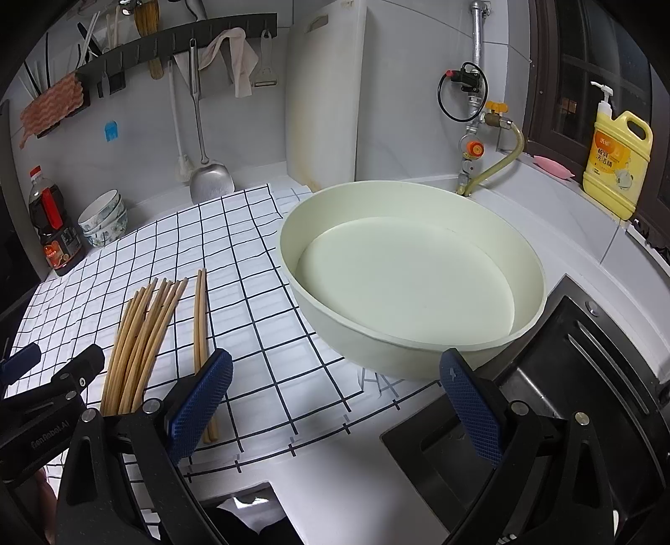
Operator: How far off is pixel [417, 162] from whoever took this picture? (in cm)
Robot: 46.7 cm
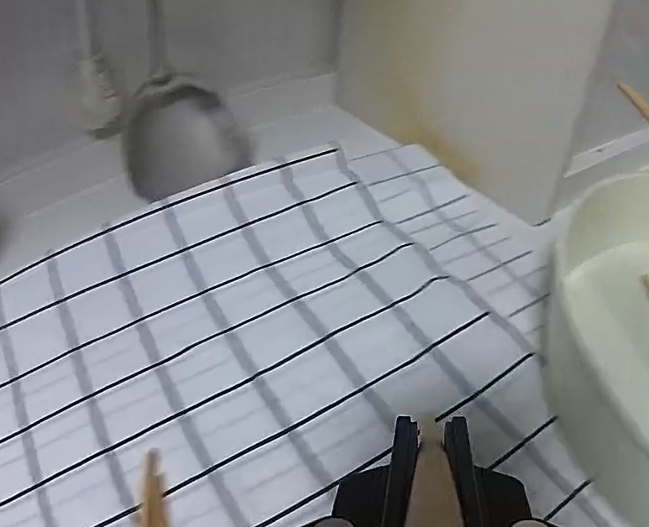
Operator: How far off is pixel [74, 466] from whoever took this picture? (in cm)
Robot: 24.4 cm
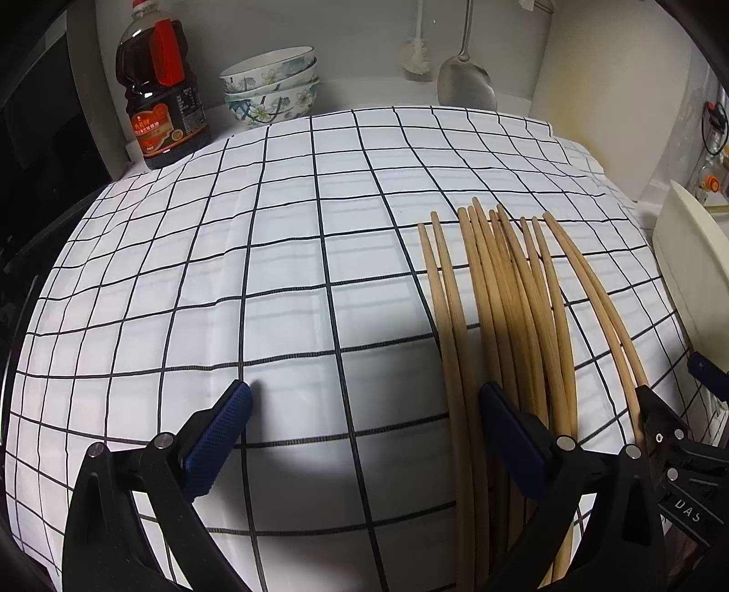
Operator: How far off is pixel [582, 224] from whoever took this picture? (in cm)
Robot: 19.3 cm
